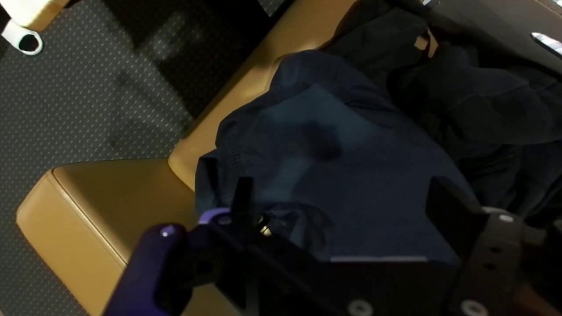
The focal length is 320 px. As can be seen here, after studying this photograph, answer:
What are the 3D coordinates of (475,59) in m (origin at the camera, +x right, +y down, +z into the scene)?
(0.264, -0.136, 0.441)

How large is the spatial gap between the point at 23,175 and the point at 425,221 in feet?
5.172

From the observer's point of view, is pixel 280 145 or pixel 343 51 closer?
pixel 280 145

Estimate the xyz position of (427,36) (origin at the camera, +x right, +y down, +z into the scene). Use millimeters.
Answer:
(235, -199, 522)

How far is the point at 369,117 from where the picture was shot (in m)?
0.361

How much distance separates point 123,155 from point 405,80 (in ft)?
3.630

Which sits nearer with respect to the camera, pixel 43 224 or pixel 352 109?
pixel 352 109

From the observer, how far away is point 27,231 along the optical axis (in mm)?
443

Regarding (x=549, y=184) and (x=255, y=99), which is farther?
(x=255, y=99)

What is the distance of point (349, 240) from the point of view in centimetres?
33.7

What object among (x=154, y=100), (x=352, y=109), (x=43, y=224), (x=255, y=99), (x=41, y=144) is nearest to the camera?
(x=352, y=109)

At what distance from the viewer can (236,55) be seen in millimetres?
1098

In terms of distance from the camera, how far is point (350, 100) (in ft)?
1.361

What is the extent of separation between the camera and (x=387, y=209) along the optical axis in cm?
33.3

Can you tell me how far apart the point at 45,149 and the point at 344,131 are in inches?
54.97

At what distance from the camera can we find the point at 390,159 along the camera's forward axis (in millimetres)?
340

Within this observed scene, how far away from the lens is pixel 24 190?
4.371 feet

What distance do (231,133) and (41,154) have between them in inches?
46.66

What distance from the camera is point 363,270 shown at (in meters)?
0.091

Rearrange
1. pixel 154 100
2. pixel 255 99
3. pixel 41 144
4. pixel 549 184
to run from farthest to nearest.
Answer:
1. pixel 41 144
2. pixel 154 100
3. pixel 255 99
4. pixel 549 184

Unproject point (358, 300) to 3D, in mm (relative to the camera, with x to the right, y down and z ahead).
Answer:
(17, 31, 71)

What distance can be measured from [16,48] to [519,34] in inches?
65.87

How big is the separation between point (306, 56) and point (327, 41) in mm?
127
